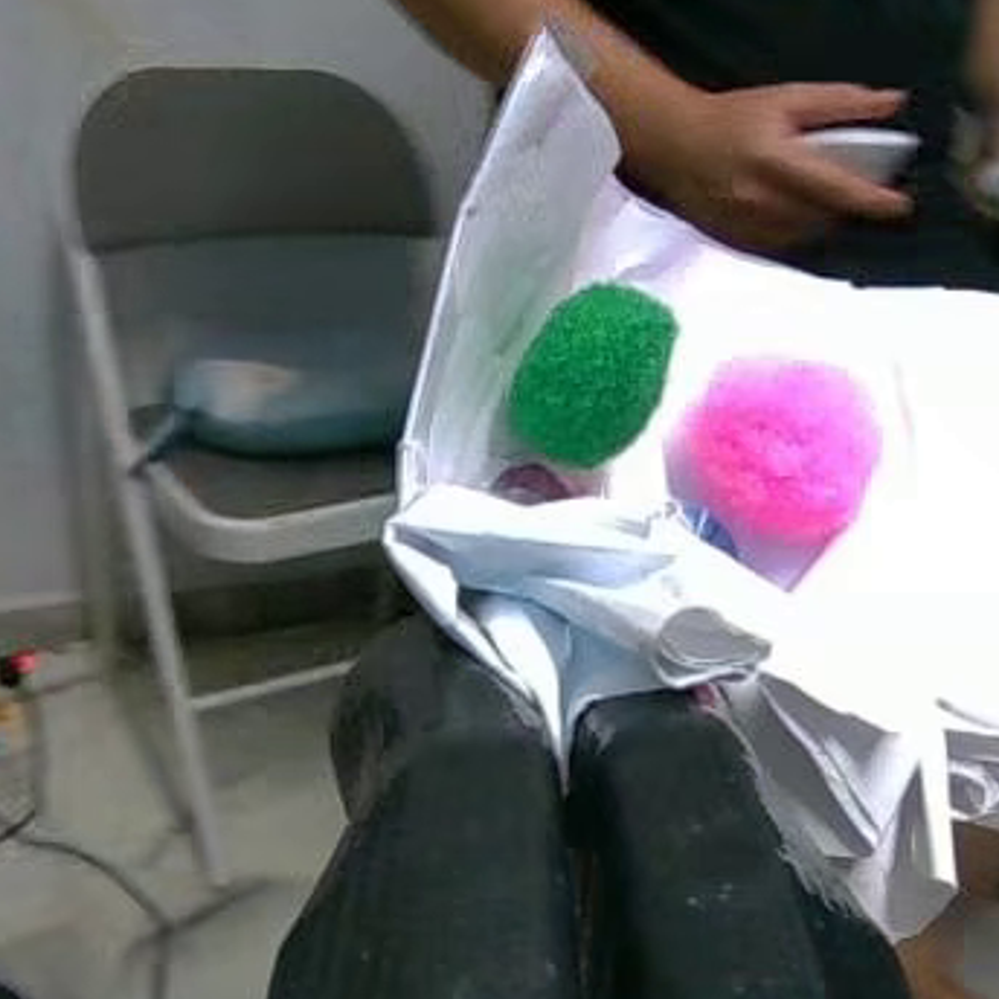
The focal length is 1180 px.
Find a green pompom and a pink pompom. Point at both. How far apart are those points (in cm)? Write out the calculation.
Green pompom: at (590, 376), depth ≈ 10.6 cm
Pink pompom: at (779, 448), depth ≈ 11.0 cm
Difference in the image plane ≈ 1.9 cm
Depth difference = 11.0 - 10.6 = 0.4 cm
Straight-line distance = sqrt(difference in the image plane^2 + depth difference^2) = sqrt(1.9^2 + 0.4^2) = 1.9 cm
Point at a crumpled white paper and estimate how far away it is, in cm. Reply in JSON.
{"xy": [890, 527], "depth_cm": 11.6}
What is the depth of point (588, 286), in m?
0.11
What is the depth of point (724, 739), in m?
0.08
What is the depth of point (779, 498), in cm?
11.0
